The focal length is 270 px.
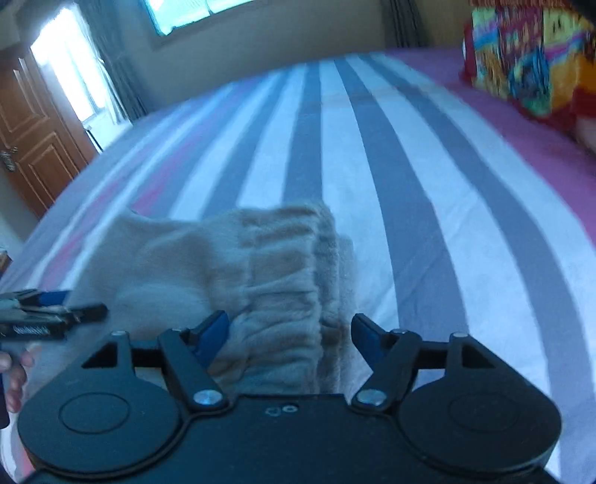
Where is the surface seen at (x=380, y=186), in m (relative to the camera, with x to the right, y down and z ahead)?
(0.099, -0.066, 0.266)

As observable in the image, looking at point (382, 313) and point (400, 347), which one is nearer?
point (400, 347)

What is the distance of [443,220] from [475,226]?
0.103 ft

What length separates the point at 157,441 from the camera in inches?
1.55

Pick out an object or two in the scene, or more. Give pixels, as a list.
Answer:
- gathered waistband (287, 268)
- wooden door (34, 138)

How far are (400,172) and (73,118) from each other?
9.423 ft

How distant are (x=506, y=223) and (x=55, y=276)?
61.0 cm

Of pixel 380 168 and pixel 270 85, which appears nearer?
pixel 380 168

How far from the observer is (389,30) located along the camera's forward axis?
1.253 meters

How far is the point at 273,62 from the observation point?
4.895 ft

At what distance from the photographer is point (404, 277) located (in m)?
0.188

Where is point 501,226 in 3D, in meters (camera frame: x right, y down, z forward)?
(0.192, -0.021, 0.188)

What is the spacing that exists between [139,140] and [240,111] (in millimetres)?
427

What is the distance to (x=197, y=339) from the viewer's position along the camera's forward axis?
0.332 feet

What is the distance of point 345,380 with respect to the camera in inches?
5.24

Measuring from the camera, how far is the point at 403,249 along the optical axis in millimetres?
205

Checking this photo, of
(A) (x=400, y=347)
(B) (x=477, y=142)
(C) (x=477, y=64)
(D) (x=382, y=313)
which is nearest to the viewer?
(A) (x=400, y=347)

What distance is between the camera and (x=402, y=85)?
1.637 feet
